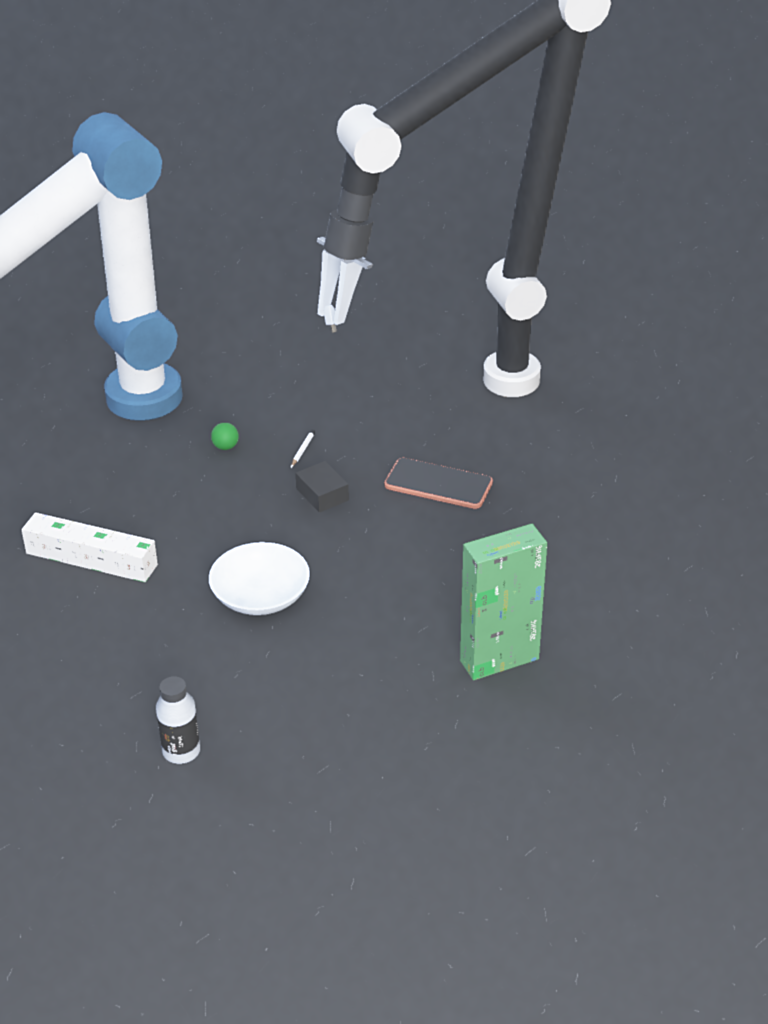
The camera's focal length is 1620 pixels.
The box at (x=90, y=547) less wide than 0.03 meters? True or false?
=> false
Okay, and how long is the phone at (x=439, y=483)?
=> Approximately 0.14 meters.
What distance separates the phone at (x=439, y=483) from the camera?
=> 2.31 meters, roughly.
Give me a length estimate for the box at (x=90, y=547).
=> That's around 0.19 meters.
For the log: distance between the box at (x=90, y=547) and the phone at (x=439, y=483)?
=> Around 0.50 meters.
